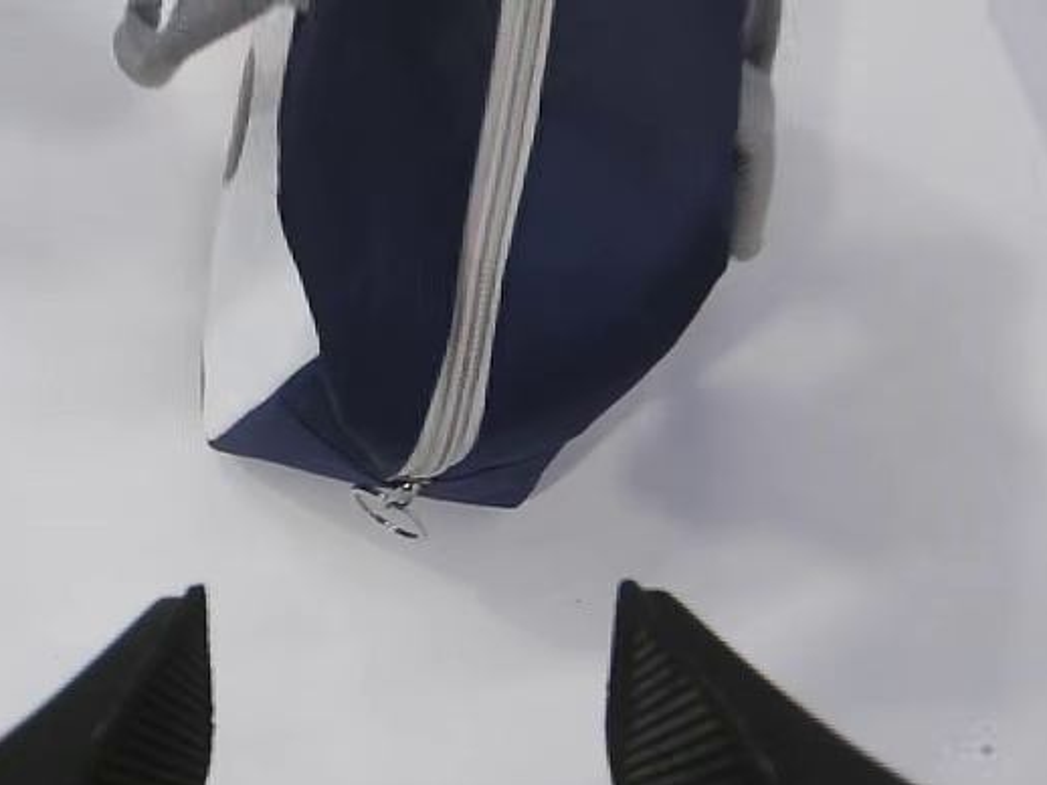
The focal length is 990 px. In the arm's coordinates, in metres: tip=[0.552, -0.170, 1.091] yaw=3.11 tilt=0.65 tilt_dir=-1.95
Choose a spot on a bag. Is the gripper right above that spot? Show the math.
Bag: at (476, 223)
Where the gripper would land: (215, 637)
Error right in the image: about 0.042 m
Error up in the image: about 0.097 m
Image right, in the arm's axes = (cos(yaw), sin(yaw)) = (cos(3.11), sin(3.11)) = (-1.000, 0.032)
Image up, in the arm's axes = (-sin(yaw), cos(yaw)) = (-0.032, -1.000)
Move = error right * image right + error up * image up = 0.042 * (-1.000, 0.032) + 0.097 * (-0.032, -1.000) = (-0.045, -0.096) m
Goal = tip + move = (0.552, -0.170) + (-0.045, -0.096) = (0.507, -0.266) m
Length of the move = sqrt((-0.045)^2 + (-0.096)^2) = 0.106 m
Lined up (within 0.02 m)? 0.106 >= 0.02, so no
